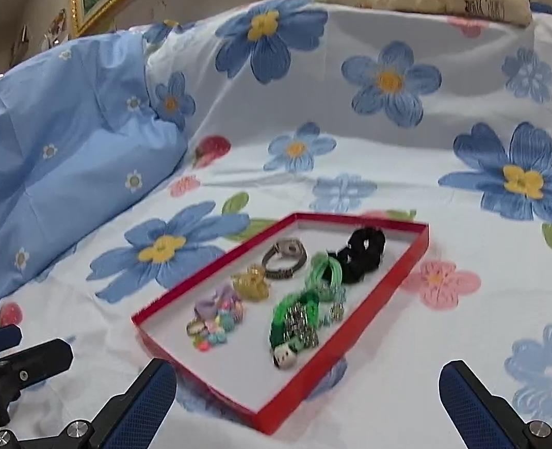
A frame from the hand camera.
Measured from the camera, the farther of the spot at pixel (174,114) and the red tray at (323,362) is the spot at pixel (174,114).
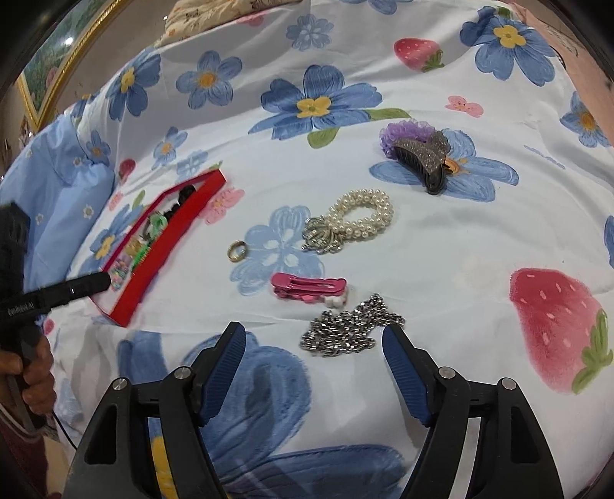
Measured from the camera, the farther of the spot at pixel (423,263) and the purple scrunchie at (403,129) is the purple scrunchie at (403,129).
